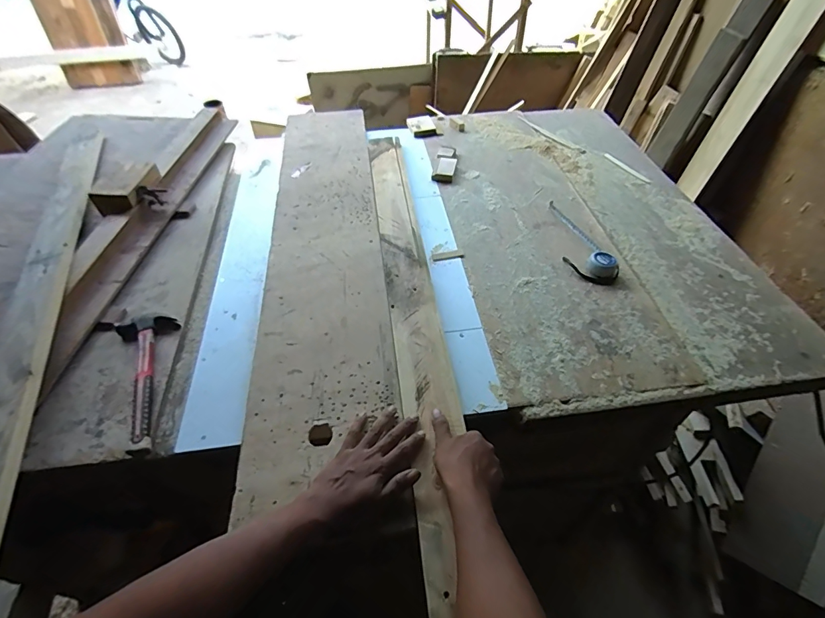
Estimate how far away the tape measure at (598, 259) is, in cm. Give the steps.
Opposite edges: (548, 206), (619, 271)
Real size ≈ 20.1 cm
Size in the image = √((619 - 548)² + (271 - 206)²) = 96 px
Focal length ≈ 430 px
Depth = focal length · real size / size in the image = 430 · 20.1 / 96 = 90.0 cm
